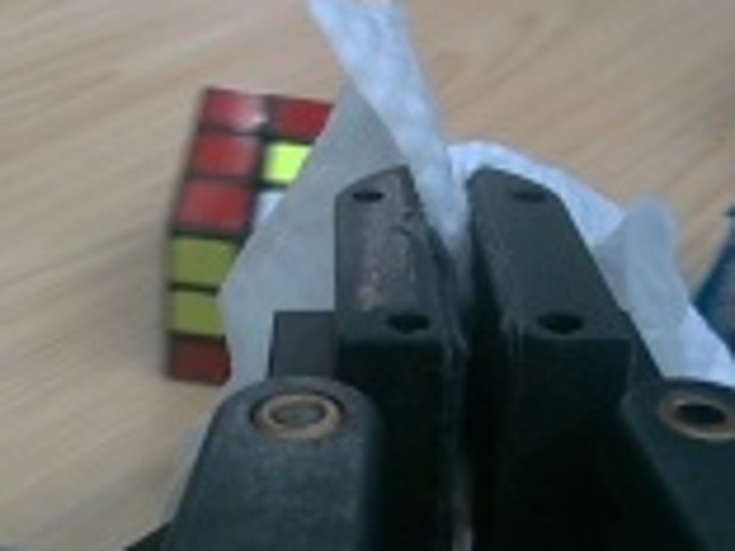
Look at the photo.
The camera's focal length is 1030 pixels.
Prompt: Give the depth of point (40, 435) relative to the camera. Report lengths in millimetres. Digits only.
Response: 255

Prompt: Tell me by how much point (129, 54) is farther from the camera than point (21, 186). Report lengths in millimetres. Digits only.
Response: 55

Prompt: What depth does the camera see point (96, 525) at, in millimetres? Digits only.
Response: 241

